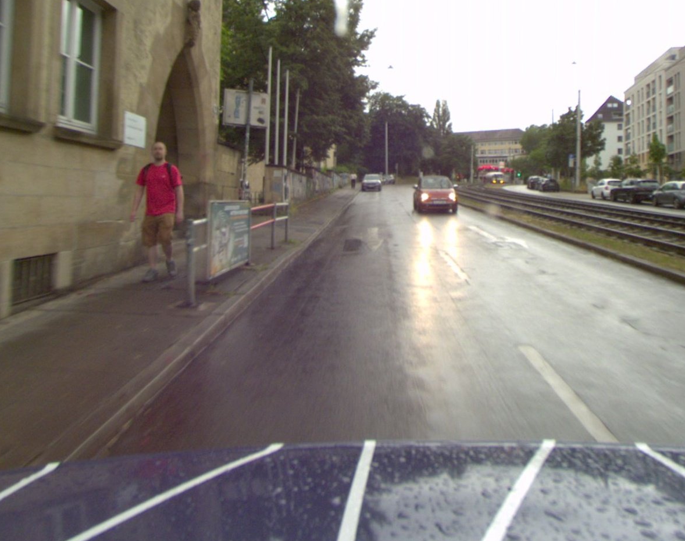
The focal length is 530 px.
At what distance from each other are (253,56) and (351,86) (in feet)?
29.9

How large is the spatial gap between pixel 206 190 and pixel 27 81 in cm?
569

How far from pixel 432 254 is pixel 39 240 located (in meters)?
7.08

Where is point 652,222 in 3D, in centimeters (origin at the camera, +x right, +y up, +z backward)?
(1046, 163, -1723)

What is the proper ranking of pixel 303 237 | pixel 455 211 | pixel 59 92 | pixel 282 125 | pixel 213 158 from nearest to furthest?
1. pixel 59 92
2. pixel 213 158
3. pixel 303 237
4. pixel 455 211
5. pixel 282 125

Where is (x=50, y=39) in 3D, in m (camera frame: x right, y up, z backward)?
(-3.07, 2.44, -5.42)

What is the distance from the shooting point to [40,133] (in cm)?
551

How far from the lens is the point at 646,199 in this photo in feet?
103

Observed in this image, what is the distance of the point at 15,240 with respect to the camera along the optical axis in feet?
17.5

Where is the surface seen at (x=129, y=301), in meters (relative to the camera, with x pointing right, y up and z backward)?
(-2.50, -0.33, -6.63)

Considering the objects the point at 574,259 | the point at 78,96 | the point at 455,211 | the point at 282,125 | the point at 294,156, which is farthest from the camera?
the point at 294,156

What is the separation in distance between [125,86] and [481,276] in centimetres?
597

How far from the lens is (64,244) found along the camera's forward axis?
6167mm

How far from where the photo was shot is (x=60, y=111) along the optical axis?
5756 mm

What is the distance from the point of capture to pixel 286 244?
11.9 meters

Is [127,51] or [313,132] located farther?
[313,132]

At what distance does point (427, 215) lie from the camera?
796 inches

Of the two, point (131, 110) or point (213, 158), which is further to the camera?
point (213, 158)

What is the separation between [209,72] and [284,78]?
48.4 ft

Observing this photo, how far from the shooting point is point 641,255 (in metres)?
9.64

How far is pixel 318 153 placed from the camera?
3217 cm

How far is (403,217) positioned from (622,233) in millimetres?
7469

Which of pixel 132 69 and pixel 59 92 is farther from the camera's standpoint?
pixel 132 69
